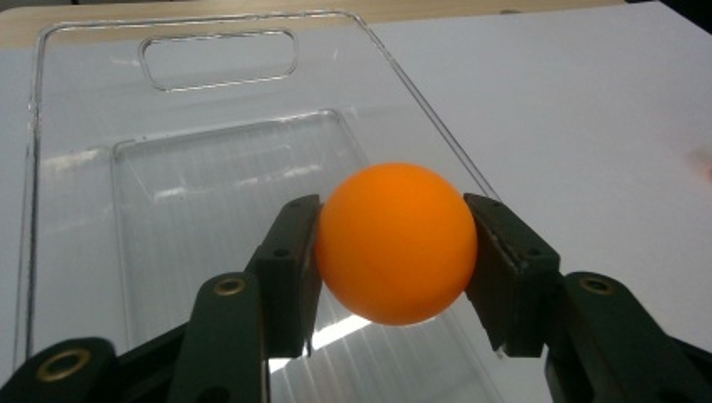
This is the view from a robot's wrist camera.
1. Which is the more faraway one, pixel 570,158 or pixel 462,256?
Pixel 570,158.
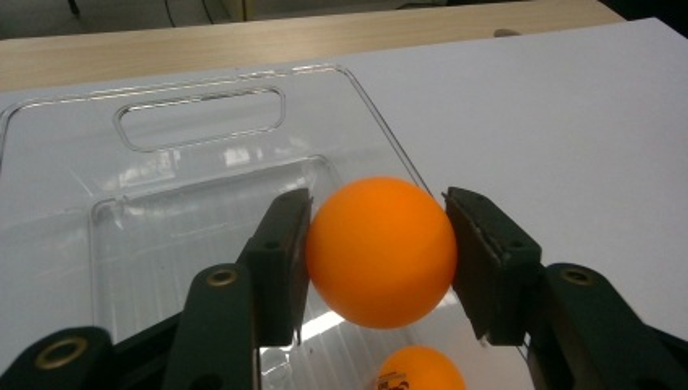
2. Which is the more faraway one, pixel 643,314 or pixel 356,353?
Pixel 643,314.
